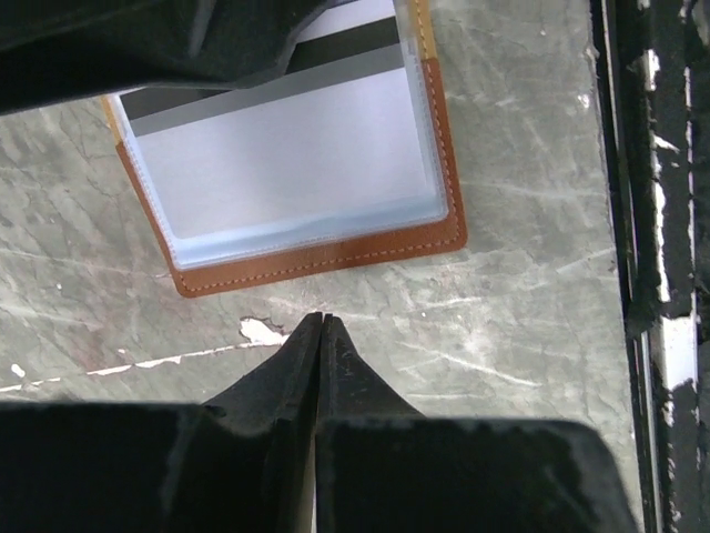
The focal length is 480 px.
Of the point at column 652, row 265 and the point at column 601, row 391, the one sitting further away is the point at column 601, row 391.
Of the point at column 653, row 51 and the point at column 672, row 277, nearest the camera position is the point at column 653, row 51.
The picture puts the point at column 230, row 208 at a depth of 0.158 m.
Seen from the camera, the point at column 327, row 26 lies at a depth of 0.130 m.
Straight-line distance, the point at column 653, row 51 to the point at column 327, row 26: 0.086 m.
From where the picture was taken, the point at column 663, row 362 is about 0.165 m away.
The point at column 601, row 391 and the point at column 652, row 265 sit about 0.052 m from each other.
